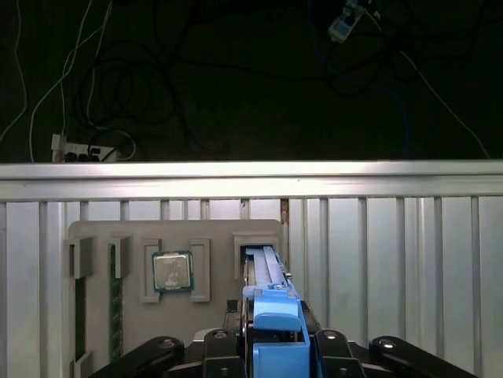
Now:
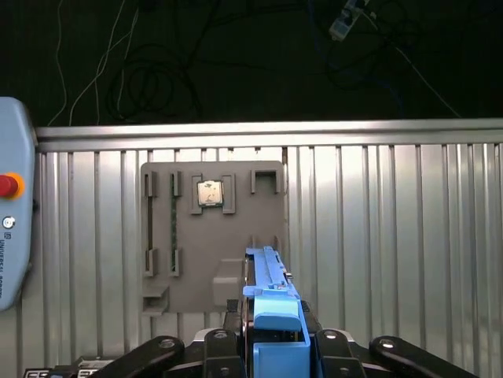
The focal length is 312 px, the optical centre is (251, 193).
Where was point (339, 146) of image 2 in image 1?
[363, 198]
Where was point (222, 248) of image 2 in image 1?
hidden
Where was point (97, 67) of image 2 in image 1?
[63, 66]
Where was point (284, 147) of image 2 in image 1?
[284, 199]
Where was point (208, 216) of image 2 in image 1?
[170, 305]
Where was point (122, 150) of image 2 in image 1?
[42, 201]
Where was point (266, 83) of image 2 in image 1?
[257, 88]
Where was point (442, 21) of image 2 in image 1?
[452, 24]
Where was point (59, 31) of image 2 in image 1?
[18, 22]
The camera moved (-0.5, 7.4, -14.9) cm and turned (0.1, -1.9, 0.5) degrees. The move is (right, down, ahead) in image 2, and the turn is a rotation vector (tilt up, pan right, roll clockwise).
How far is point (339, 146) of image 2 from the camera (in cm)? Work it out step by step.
In image 1: (363, 198)
Lens distortion: small
Without the rotation = (363, 198) rotated by (-0.1, 1.9, -0.5) degrees = (375, 198)
Parallax in y = 198 - 146 = 52 px
Pixels from centre = 198 - 193 = 5 px
Depth = (focal length * move down - pixels from centre * move ahead) / parallax = (312 * 7.4 - 5 * (-14.9)) / 52 = (2308.8 - (-74.5)) / 52 = 2383.3 / 52 = 45.8 cm
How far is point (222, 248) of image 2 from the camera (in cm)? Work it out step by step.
In image 1: hidden, so can't triangulate
Depth by eye ~ 45.0 cm
